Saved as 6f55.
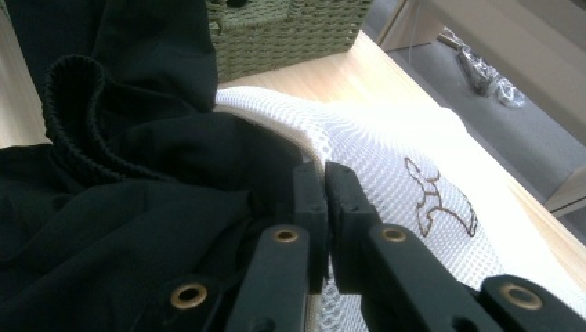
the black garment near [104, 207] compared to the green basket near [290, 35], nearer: The black garment.
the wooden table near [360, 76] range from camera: 17.2 in.
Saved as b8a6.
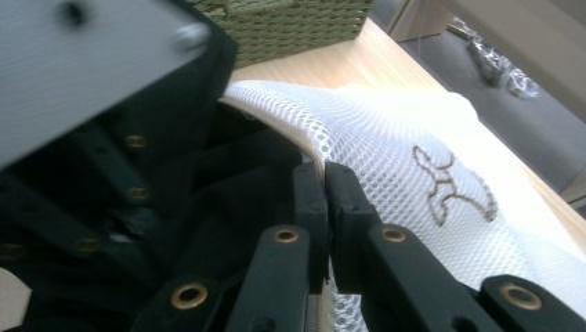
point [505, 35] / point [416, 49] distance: 22.3 in.
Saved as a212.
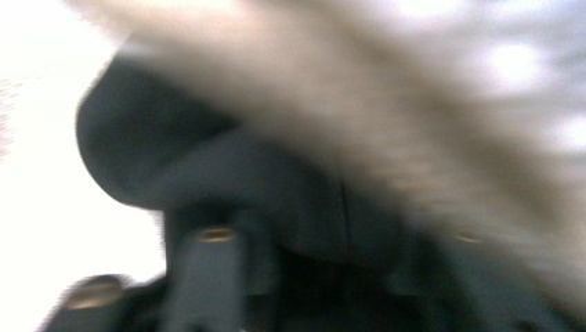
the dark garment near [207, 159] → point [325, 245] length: 1.7 in.
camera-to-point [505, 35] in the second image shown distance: 49.3 in.
